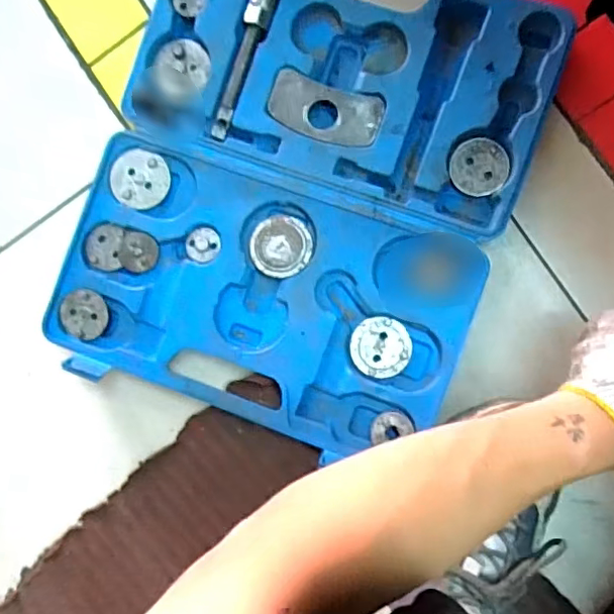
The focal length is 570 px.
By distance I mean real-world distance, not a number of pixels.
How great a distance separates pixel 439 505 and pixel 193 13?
0.443 metres

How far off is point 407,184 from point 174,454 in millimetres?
312

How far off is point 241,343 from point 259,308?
1.34 inches

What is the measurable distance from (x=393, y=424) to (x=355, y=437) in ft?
0.111

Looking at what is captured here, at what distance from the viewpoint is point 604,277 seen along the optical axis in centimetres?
46.7

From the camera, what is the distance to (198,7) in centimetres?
49.8

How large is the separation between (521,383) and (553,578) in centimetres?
16.3

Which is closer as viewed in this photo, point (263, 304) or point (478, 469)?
point (478, 469)

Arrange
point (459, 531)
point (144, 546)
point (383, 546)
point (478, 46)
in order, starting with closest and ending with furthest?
point (383, 546), point (459, 531), point (478, 46), point (144, 546)

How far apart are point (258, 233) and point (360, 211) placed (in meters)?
0.088

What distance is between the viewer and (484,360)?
48.7 cm

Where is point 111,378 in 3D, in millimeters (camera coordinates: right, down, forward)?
(-179, 65, 525)

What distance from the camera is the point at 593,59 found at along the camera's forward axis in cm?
47.7

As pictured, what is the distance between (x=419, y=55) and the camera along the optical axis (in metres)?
0.467

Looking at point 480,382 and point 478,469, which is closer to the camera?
point 478,469

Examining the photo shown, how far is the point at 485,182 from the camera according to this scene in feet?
1.548

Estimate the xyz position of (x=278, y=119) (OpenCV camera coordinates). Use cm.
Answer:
(-2.4, -15.8, 48.3)

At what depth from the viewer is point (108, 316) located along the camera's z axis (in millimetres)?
505

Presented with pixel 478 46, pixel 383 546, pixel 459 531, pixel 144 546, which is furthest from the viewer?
pixel 144 546

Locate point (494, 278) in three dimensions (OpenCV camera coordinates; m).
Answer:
(0.157, -0.024, 0.481)

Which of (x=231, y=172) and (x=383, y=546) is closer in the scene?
(x=383, y=546)

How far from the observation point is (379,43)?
48.1 cm

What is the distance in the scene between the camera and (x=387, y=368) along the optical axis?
473mm
